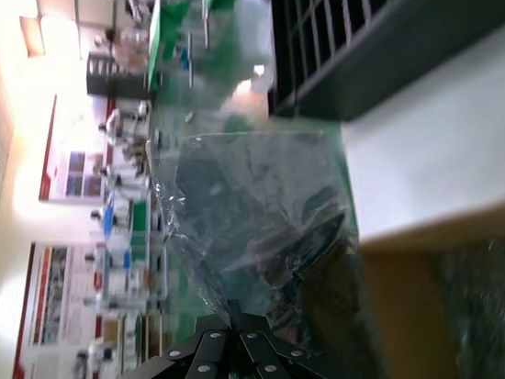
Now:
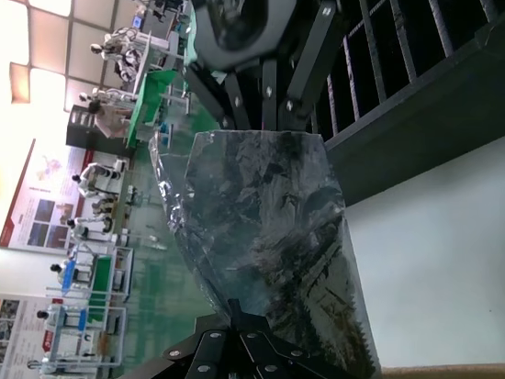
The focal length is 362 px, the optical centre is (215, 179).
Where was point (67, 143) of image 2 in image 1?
[89, 92]
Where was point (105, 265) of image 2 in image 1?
[141, 208]
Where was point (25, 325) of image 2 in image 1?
[75, 268]
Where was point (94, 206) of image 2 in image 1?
[123, 151]
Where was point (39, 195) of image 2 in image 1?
[70, 147]
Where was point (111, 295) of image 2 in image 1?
[150, 235]
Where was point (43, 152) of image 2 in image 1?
[66, 106]
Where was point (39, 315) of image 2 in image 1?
[86, 259]
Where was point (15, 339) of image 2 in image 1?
[68, 282]
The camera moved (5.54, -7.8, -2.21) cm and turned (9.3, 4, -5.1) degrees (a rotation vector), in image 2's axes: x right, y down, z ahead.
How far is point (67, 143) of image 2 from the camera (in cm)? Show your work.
Same point in image 1: (89, 92)
Lens distortion: small
With the camera's turn undone = (89, 92) rotated by (-9.3, -4, 5.1) degrees = (70, 139)
Shift in y = 139 − 143 = -4 px, too small to triangulate
Depth by eye ≈ 789.9 cm
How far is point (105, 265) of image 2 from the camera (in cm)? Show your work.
Same point in image 1: (141, 208)
Lens distortion: small
With the camera's turn undone = (141, 208) rotated by (-9.3, -4, 5.1) degrees = (107, 261)
Shift in y = 261 − 265 = -4 px, too small to triangulate
Depth by eye ≈ 571.2 cm
